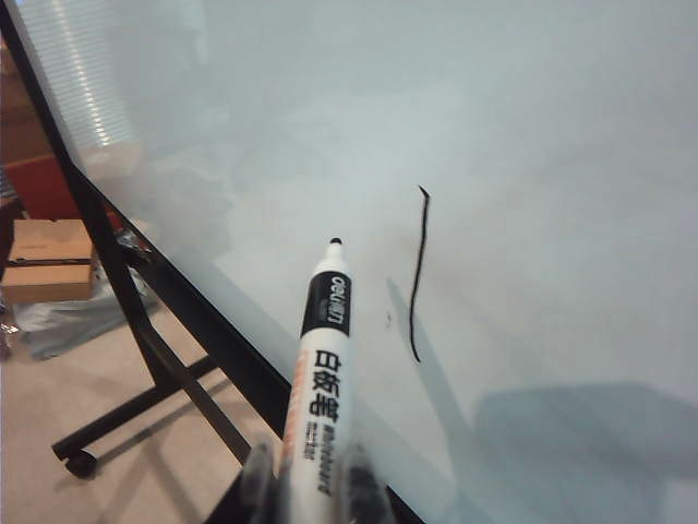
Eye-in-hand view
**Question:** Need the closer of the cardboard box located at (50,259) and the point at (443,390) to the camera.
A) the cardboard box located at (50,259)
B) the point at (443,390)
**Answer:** B) the point at (443,390)

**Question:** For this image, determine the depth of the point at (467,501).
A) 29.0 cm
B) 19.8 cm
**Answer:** A) 29.0 cm

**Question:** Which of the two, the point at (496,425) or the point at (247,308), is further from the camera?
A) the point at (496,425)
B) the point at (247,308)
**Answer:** B) the point at (247,308)

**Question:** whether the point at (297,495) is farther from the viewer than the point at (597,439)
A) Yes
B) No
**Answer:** B) No

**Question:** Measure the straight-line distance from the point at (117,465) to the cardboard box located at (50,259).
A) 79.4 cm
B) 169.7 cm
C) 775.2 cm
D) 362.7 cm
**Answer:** A) 79.4 cm

